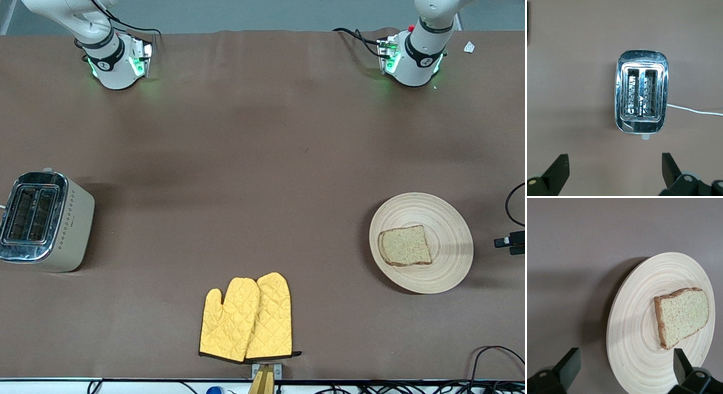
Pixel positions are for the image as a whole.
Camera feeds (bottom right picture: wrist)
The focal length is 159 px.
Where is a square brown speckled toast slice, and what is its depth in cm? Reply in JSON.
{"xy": [682, 316], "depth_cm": 34.8}
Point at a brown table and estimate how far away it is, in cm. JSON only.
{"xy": [558, 259], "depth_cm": 22.9}
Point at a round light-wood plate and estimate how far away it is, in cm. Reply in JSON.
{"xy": [639, 332], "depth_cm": 30.9}
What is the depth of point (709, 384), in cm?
9.8
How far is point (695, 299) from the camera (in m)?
0.361
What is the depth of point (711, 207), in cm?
44.7
